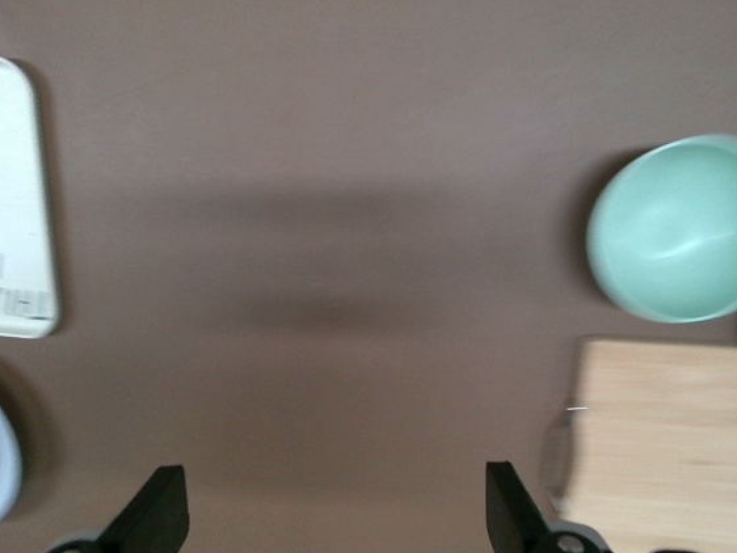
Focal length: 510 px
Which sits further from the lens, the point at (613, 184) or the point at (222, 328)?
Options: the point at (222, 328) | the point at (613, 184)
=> the point at (222, 328)
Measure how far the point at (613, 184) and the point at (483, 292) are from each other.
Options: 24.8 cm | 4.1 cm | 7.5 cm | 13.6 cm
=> 13.6 cm
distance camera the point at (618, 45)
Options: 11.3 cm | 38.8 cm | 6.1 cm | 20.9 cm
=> 38.8 cm
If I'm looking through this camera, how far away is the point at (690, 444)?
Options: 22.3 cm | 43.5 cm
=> 43.5 cm
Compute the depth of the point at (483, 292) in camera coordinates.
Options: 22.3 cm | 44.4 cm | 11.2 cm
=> 44.4 cm
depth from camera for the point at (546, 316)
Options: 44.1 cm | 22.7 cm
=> 44.1 cm
